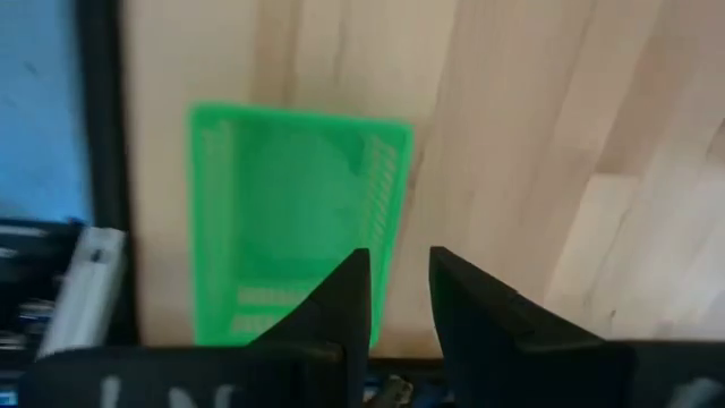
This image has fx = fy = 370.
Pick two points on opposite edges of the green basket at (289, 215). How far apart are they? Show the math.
Physical span ≈ 12.2 cm
Opposite edges: (189, 222), (398, 226)
Span in the image = √((398 - 189)² + (226 - 222)²) = 209 px
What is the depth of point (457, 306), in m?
0.08
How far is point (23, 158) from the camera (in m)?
0.23
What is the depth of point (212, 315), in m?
0.23
